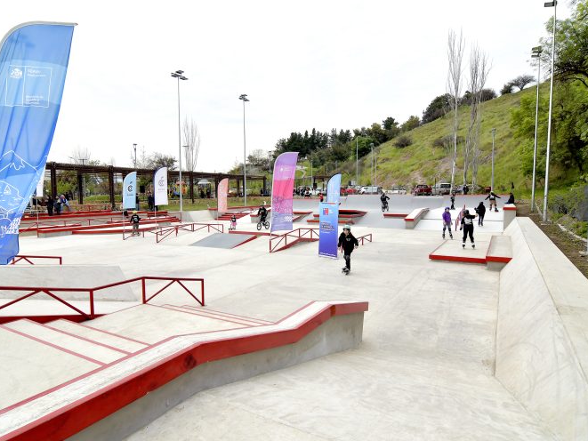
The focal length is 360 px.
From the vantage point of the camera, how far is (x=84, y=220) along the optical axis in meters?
26.2

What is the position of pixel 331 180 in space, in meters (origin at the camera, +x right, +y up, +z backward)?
(1.47, 1.61, -14.30)

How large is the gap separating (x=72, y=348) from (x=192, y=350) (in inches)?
66.7

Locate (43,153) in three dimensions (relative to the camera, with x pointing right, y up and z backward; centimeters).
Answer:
(-384, 103, -529)

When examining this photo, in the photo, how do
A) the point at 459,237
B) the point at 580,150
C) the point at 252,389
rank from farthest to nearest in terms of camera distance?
the point at 580,150, the point at 459,237, the point at 252,389

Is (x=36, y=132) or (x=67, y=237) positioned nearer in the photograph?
(x=36, y=132)

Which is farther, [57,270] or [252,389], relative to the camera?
[57,270]

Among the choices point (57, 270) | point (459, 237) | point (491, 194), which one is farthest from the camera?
point (491, 194)

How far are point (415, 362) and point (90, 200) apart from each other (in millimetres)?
52475

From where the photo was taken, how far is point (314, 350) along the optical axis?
221 inches

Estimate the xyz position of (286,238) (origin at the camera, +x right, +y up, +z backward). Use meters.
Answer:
(-0.39, -0.95, -18.58)

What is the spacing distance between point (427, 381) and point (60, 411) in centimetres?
424

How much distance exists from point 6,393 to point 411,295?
28.8 feet

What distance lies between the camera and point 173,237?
21.0 metres

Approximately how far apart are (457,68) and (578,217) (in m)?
34.8

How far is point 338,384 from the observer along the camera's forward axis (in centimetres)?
424

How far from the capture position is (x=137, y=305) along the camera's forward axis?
6.94m

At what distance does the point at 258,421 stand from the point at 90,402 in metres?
1.31

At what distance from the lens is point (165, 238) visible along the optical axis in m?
20.7

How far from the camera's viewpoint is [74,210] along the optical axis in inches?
1339

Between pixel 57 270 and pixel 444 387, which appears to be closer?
pixel 444 387

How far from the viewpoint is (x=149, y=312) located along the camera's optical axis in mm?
6227

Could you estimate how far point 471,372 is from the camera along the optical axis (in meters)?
5.51
